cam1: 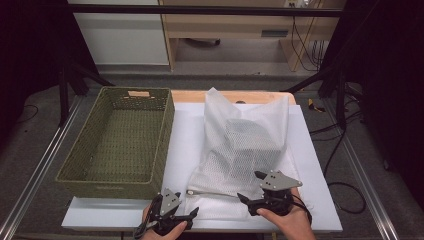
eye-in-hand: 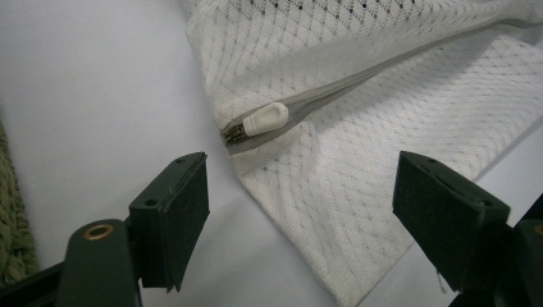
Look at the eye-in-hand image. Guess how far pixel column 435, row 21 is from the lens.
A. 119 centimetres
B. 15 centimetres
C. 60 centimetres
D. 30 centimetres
B. 15 centimetres
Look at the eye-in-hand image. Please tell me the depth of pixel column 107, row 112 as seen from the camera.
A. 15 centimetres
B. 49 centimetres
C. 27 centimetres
A. 15 centimetres
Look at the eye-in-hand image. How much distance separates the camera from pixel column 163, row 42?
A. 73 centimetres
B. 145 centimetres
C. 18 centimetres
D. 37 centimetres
C. 18 centimetres
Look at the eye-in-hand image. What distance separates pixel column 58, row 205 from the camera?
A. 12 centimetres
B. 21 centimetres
A. 12 centimetres
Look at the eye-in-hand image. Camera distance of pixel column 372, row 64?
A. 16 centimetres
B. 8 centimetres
A. 16 centimetres
